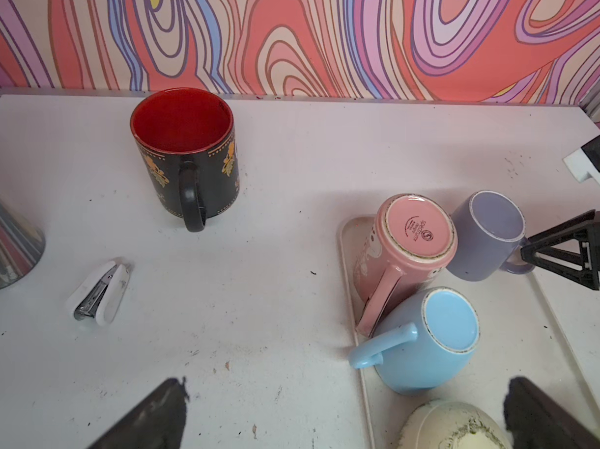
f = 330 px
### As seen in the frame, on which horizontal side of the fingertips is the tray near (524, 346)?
Right

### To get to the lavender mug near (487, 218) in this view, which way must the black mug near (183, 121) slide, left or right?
Right

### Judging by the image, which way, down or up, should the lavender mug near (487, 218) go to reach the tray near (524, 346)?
Down

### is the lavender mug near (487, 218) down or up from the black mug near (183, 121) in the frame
Down

